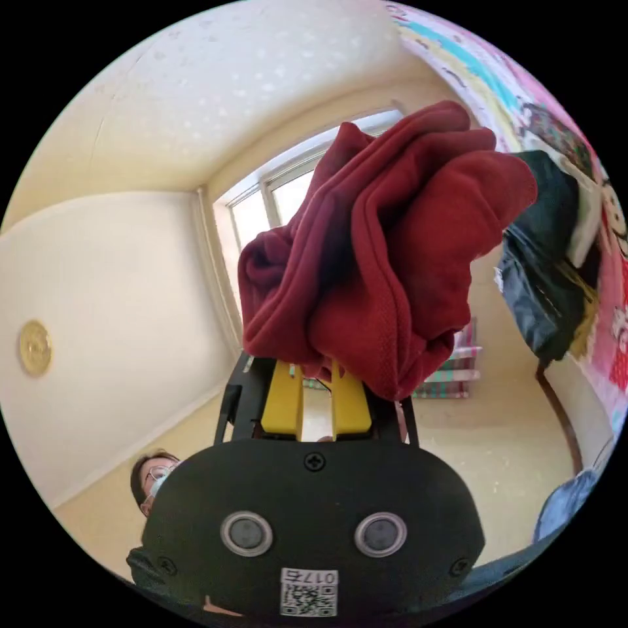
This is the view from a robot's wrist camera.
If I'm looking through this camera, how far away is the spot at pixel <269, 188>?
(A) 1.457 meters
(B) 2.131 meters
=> (A)
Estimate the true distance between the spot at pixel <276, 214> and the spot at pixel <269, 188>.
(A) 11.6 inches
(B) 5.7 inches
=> (A)
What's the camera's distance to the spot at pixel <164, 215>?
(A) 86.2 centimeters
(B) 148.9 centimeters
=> (B)
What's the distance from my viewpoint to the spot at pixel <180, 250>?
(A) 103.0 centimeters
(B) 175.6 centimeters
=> (B)
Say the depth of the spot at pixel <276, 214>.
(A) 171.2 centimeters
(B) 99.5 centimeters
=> (A)
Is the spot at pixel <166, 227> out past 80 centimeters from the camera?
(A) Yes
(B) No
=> (A)
